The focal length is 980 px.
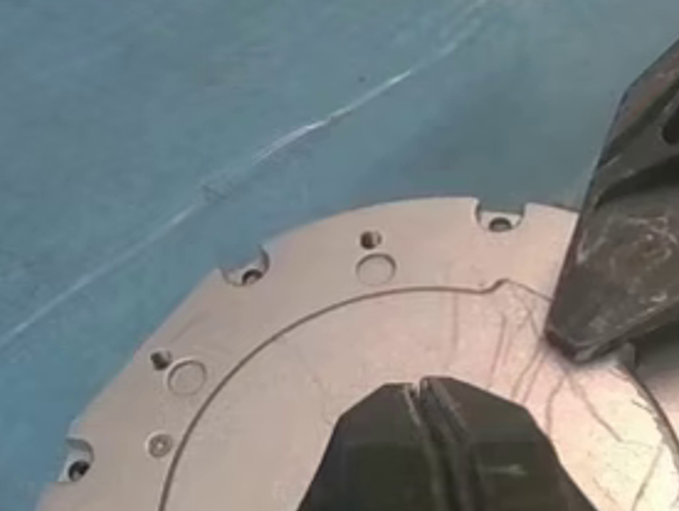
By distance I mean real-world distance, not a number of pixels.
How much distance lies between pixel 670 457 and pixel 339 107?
15.6 cm

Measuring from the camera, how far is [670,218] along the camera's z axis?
0.382 feet

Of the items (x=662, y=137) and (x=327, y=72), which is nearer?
(x=662, y=137)

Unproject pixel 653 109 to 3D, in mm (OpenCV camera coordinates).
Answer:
(39, -18, 122)

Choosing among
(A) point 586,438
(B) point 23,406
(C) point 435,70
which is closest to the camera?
(A) point 586,438

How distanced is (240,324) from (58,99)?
15.6 cm

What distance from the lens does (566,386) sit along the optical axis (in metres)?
0.111

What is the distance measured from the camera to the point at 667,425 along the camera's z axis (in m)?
0.106

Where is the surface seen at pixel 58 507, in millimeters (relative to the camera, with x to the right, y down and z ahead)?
(-34, 30, 113)

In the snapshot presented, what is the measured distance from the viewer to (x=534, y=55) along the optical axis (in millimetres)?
250

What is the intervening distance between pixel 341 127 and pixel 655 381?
0.459 ft

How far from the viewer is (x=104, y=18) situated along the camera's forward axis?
11.32 inches

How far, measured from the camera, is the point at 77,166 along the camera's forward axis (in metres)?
0.236

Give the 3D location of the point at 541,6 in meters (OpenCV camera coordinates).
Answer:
(0.054, -0.066, 0.267)

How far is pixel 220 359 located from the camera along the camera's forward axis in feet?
0.396

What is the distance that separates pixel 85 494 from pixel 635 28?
0.195 metres

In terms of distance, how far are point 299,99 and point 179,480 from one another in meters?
0.153

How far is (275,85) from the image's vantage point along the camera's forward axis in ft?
0.834

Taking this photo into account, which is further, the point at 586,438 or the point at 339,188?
the point at 339,188

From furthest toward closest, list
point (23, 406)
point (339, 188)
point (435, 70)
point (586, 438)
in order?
1. point (435, 70)
2. point (339, 188)
3. point (23, 406)
4. point (586, 438)

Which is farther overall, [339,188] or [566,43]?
[566,43]

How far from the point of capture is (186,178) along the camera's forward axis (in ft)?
0.752
